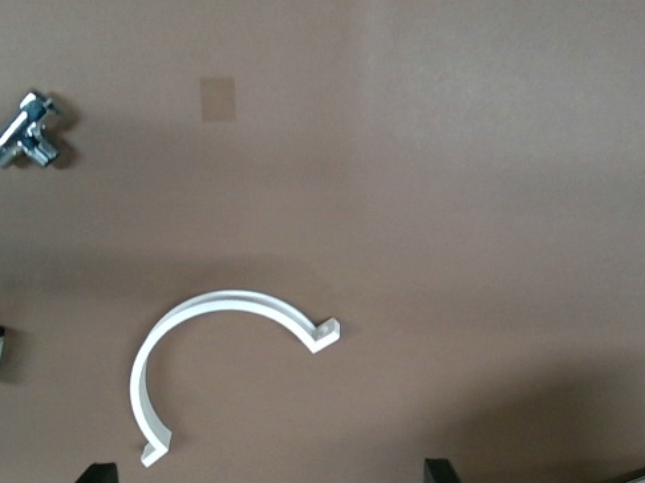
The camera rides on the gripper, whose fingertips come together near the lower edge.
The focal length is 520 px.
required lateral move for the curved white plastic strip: Left.
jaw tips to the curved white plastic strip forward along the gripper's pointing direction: 9.2 inches.
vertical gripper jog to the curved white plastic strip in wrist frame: 0.8 inches up.
